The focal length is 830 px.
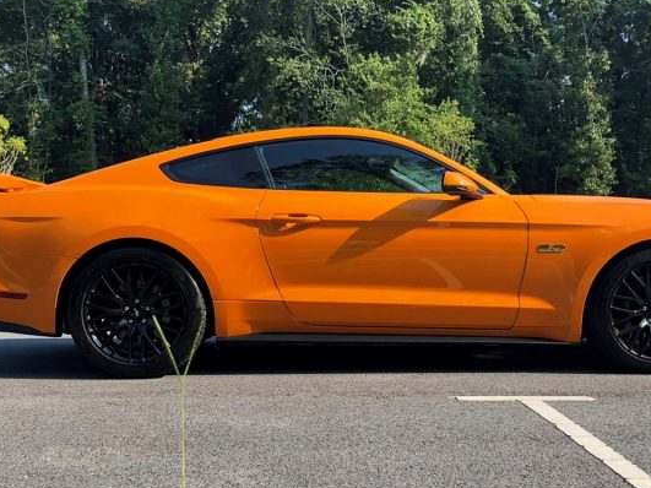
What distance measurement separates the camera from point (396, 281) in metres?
4.77

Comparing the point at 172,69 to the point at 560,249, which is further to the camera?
the point at 172,69

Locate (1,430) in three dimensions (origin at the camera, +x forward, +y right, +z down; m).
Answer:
(3.73, -1.44, 0.83)

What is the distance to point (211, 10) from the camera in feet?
138

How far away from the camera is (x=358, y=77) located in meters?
34.7

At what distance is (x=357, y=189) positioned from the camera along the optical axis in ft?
16.2

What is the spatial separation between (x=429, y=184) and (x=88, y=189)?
2015 mm

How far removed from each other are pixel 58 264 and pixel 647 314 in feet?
11.3

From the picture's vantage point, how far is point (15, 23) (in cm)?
4094

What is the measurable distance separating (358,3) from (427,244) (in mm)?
33682

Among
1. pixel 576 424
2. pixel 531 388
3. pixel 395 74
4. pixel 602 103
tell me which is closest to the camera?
pixel 576 424

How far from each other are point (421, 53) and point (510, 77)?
763 centimetres

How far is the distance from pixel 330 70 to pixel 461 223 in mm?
33576

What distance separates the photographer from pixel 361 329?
4.81m

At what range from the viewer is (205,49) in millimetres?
42737

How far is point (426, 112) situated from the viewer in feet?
116

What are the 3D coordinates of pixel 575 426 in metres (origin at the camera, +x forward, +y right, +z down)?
(3.70, 1.13, 0.82)

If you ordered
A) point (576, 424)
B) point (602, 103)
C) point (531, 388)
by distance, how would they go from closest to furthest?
point (576, 424) < point (531, 388) < point (602, 103)

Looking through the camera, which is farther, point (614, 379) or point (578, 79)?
point (578, 79)

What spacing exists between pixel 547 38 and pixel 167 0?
1938 centimetres

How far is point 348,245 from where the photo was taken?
477 centimetres

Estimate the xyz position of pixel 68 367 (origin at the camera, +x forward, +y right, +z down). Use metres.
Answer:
(5.37, -1.65, 0.79)

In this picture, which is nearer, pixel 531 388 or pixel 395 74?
pixel 531 388
